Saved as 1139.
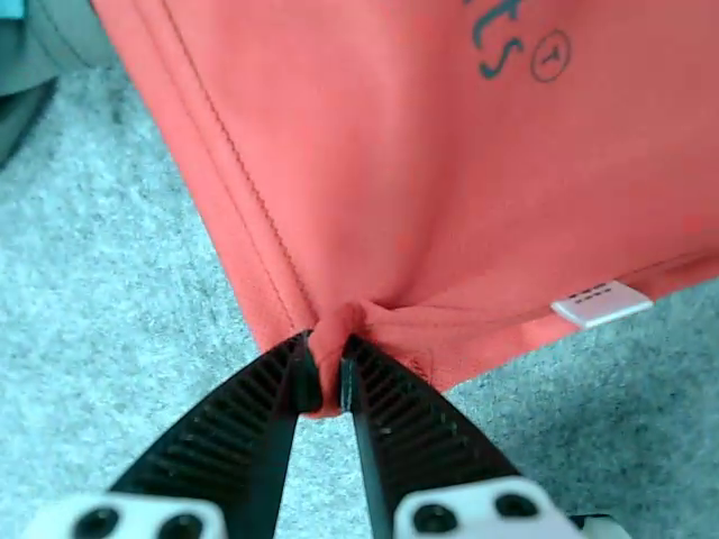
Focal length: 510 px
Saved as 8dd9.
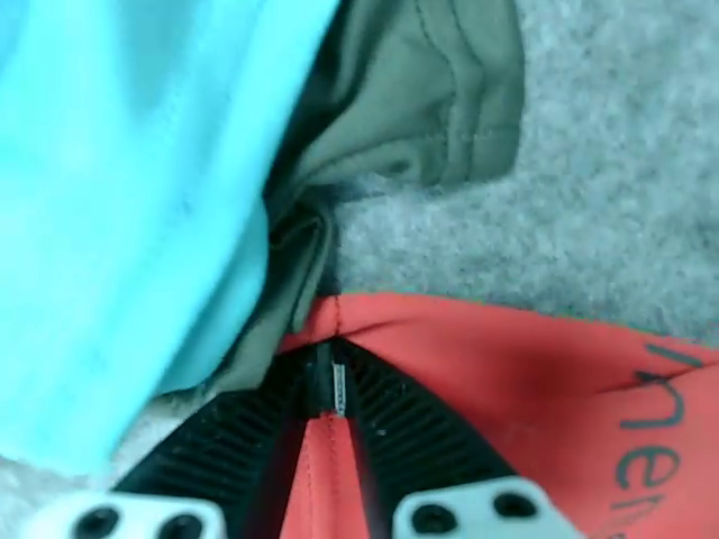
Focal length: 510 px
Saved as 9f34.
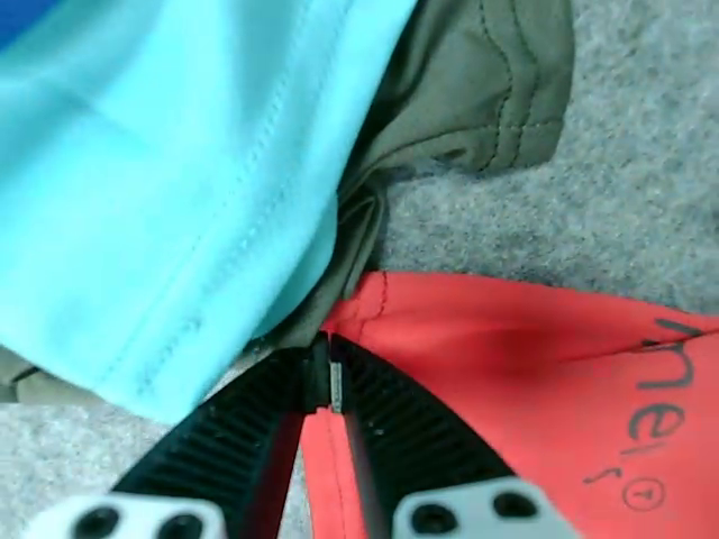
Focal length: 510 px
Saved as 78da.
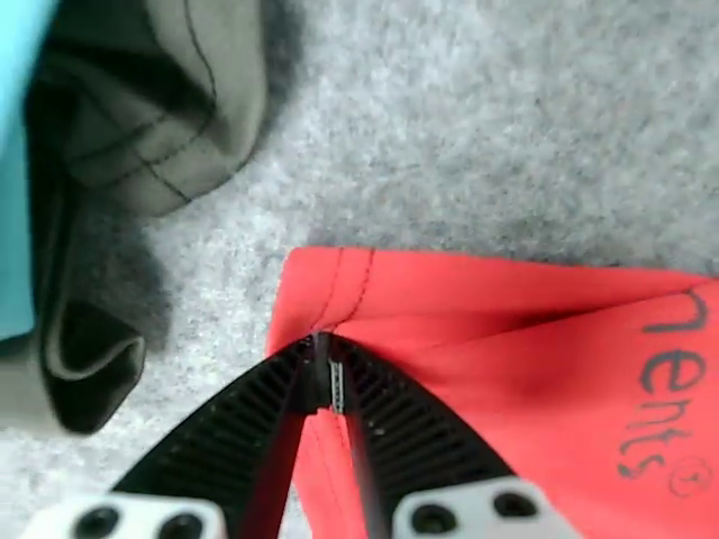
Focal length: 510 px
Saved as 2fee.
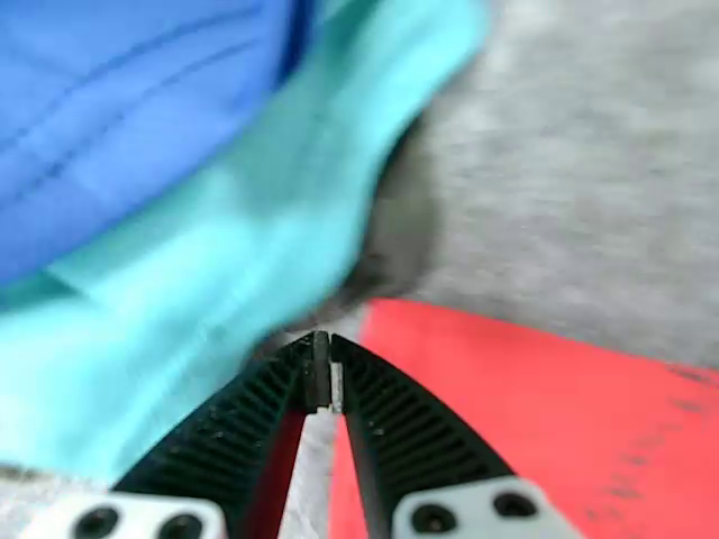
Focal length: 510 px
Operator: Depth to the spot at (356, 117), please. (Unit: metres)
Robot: 0.139 m
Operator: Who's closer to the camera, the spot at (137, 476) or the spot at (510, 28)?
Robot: The spot at (137, 476)
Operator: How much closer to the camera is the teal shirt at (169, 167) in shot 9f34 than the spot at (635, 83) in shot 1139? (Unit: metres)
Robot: 0.050 m
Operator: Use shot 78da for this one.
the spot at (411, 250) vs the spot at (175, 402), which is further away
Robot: The spot at (175, 402)
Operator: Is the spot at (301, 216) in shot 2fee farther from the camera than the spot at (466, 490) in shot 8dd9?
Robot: Yes
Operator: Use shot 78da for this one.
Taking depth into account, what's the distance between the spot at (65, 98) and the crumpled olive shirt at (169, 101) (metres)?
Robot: 0.020 m
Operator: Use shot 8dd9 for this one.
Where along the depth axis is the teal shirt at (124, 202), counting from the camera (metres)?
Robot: 0.070 m
